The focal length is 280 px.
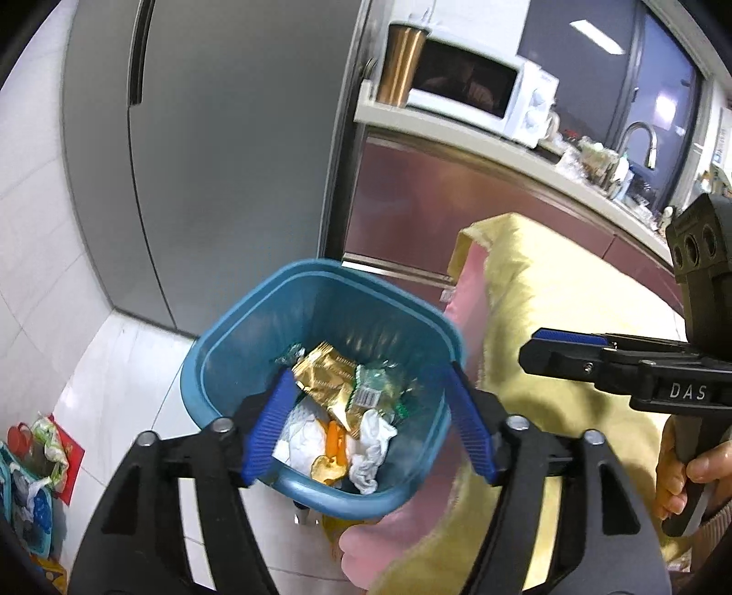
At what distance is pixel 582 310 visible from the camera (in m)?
0.23

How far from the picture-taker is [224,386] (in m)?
0.22

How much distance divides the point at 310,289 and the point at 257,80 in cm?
39.3

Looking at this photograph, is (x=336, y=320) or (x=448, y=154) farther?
(x=448, y=154)

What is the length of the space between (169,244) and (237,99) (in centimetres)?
42.0

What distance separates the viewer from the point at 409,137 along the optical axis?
0.50 metres

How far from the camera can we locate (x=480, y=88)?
0.55m

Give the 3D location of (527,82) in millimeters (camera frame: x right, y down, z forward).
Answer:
(411, -558, 490)

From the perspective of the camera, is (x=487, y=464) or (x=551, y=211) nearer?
(x=487, y=464)

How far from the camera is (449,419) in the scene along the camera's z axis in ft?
0.61

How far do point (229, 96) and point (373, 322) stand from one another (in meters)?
0.47

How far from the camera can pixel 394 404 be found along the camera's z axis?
27.6 centimetres

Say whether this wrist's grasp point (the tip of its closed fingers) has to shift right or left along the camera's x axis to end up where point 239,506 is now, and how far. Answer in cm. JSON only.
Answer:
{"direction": "left", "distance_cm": 3.0}

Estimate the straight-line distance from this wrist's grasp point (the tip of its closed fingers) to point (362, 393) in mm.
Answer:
161

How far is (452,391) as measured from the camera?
0.11 m

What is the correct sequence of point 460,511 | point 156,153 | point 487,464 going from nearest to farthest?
point 487,464 → point 460,511 → point 156,153

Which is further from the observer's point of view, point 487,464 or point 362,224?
point 362,224

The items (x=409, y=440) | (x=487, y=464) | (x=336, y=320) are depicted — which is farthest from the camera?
(x=336, y=320)

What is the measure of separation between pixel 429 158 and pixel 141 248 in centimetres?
79.3

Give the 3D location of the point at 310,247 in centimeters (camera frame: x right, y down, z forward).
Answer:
(-12.3, -10.1, 57.9)

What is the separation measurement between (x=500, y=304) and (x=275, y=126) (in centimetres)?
45.3

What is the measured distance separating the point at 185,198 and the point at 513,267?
641mm

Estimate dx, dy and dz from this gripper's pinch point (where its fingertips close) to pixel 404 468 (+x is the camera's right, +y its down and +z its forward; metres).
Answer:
(0.025, 0.089, 0.044)

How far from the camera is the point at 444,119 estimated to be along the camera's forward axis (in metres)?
0.59

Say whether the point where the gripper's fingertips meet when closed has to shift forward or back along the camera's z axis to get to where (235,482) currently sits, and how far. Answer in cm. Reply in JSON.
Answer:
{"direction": "back", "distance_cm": 7.4}

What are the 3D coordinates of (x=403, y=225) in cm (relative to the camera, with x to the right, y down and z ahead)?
(7.7, -16.1, 63.4)

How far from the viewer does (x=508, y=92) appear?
1.755 feet
